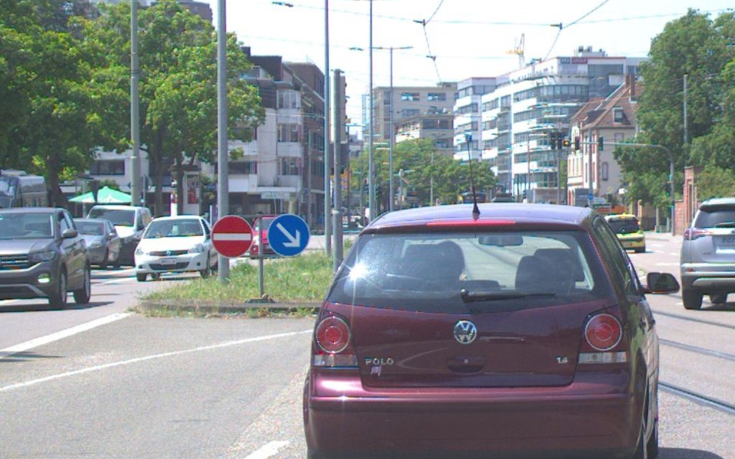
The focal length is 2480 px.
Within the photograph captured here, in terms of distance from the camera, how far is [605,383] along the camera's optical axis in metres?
10.8

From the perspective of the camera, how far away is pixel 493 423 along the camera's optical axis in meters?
10.9

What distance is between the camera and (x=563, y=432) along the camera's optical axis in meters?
10.8

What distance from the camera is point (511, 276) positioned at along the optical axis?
1100 cm

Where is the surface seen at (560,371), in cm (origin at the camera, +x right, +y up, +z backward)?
(84, -62, -1083)

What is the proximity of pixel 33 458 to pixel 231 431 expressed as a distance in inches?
77.9

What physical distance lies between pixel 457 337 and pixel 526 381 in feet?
1.17

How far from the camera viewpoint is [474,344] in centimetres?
1080

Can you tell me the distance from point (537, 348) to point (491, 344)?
24cm

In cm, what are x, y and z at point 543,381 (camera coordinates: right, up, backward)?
(77, -66, -1086)

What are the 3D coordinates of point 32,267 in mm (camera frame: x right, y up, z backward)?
(-4961, -557, -36959)

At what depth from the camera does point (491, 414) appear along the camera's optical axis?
10837mm

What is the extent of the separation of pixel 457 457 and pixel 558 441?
45 cm

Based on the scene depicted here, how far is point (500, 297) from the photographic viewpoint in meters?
11.2

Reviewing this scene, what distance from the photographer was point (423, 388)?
10882 mm

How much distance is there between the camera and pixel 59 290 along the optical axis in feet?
123

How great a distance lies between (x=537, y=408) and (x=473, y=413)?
28cm
